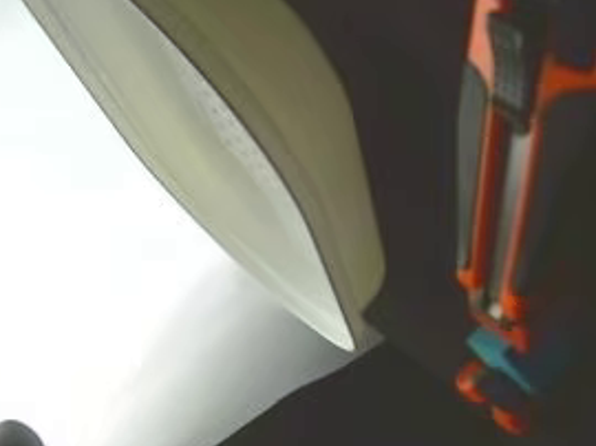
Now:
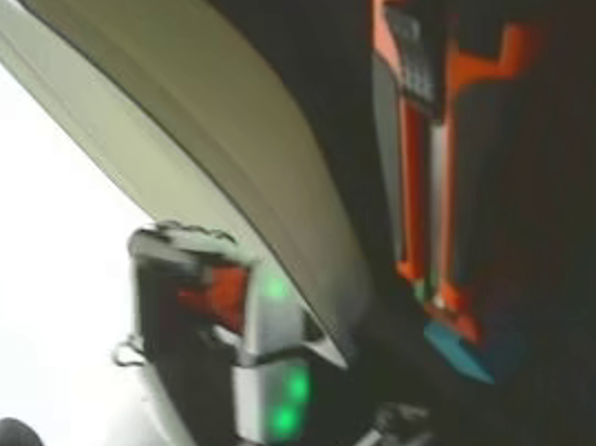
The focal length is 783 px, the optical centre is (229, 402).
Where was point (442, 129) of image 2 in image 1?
[526, 138]
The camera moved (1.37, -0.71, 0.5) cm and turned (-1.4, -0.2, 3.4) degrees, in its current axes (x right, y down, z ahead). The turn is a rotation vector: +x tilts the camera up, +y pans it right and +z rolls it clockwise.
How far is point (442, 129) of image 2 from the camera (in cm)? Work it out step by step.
Match in image 1: (526, 138)
Lens distortion: too large to triangulate
Estimated depth ≈ 12.1 cm
